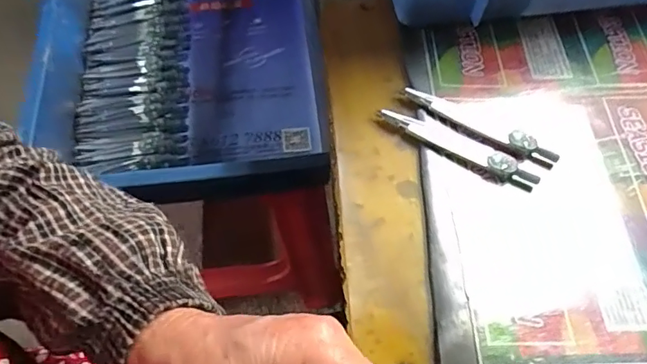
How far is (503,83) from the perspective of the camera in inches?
14.26

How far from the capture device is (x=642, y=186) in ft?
1.060

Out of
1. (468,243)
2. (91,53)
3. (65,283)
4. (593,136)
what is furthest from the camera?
(91,53)

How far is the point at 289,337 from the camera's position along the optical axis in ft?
0.656

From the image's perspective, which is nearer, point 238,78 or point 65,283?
point 65,283

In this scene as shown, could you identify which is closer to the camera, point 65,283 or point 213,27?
point 65,283

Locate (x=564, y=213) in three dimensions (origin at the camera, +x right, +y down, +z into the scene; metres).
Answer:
(0.150, 0.020, 0.315)

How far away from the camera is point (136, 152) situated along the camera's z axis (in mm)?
495

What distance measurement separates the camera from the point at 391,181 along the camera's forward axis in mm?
325

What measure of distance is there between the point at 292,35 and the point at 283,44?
1.7 cm

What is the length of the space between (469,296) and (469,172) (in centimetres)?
8.6

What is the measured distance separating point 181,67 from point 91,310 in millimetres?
379

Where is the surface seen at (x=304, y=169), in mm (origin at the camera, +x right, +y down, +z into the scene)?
(-17, -11, 444)

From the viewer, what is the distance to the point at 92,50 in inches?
22.75

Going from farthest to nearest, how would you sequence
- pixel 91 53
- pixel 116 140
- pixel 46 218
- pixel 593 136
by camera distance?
pixel 91 53 > pixel 116 140 > pixel 593 136 > pixel 46 218

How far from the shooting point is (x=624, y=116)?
35.0 centimetres

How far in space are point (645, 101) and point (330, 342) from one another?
29.8 centimetres

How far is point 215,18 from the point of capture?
2.034 ft

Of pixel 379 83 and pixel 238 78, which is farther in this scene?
pixel 238 78

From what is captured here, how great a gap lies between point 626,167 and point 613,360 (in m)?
0.127

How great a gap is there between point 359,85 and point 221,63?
0.888 feet

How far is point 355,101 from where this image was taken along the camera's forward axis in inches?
14.00

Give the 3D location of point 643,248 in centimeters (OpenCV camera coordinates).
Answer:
(19.1, 4.0, 30.3)
